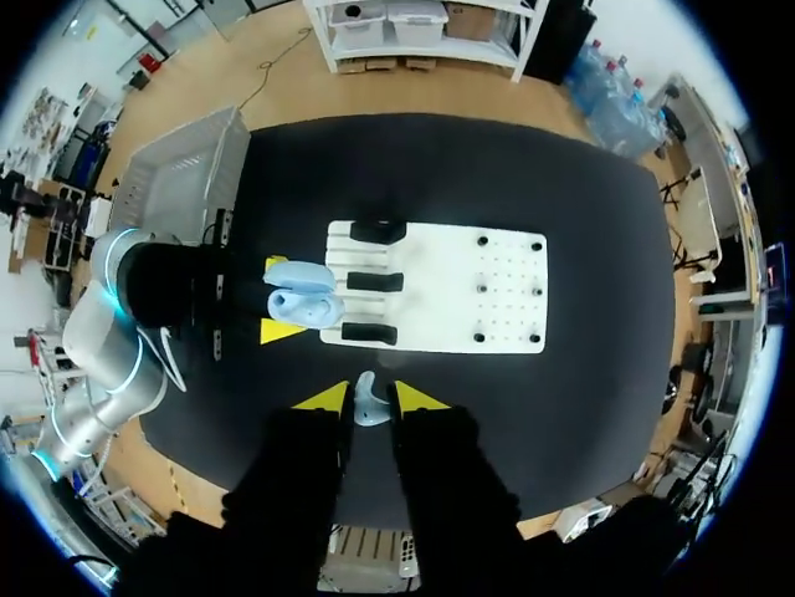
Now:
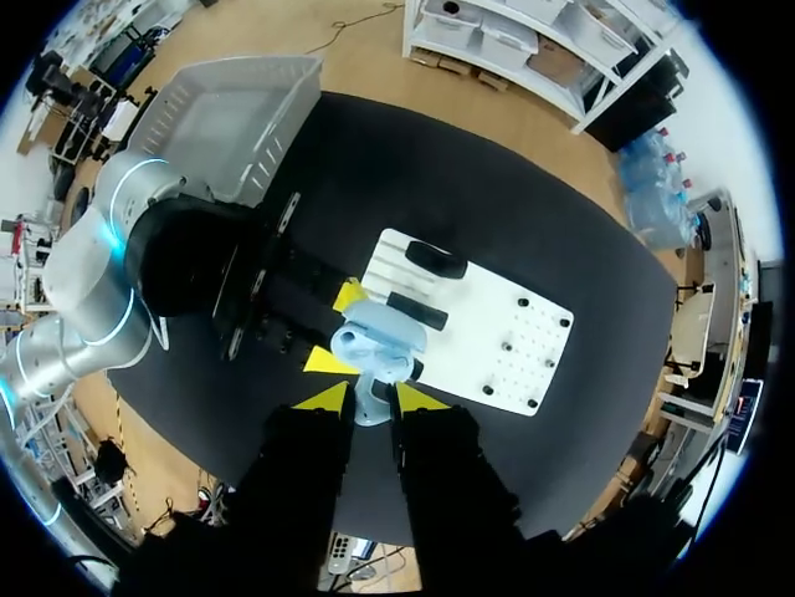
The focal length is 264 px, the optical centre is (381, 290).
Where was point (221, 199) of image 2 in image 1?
[189, 244]
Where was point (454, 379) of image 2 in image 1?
[438, 338]
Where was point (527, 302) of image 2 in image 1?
[486, 239]
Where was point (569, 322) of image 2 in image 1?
[542, 245]
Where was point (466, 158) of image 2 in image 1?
[385, 136]
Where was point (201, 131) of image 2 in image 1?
[166, 200]
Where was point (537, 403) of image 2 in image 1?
[540, 337]
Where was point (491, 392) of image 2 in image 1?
[483, 338]
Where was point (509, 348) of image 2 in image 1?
[485, 289]
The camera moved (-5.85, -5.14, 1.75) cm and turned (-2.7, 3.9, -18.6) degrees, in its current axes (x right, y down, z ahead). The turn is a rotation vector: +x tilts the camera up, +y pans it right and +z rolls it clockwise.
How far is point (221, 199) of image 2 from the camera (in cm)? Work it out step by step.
Same point in image 1: (189, 244)
Lens distortion: too large to triangulate
Depth by eye ≈ 24.3 cm
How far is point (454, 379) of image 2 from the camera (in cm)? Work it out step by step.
Same point in image 1: (438, 338)
Lens distortion: small
Corrected for the turn = (438, 338) rotated by (2.7, -3.9, 18.6) degrees = (403, 338)
Parallax in x = 403 − 454 = -51 px
Pixels from centre = 403 − 381 = 22 px
Depth = (focal length × move right − pixels from centre × move ahead) ÷ parallax = (264 × (-5.85) − 22 × 1.75) ÷ (-51) = (-1544.4 − 38.5) ÷ (-51) = -1582.9 ÷ (-51) = 31.0 cm
